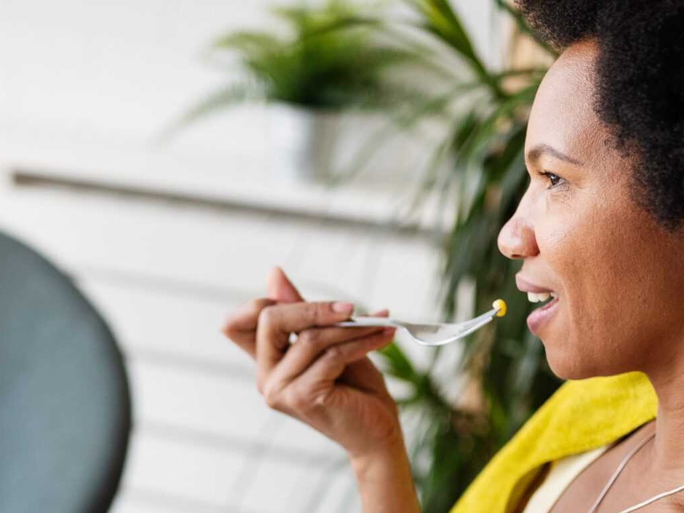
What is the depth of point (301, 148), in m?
2.13
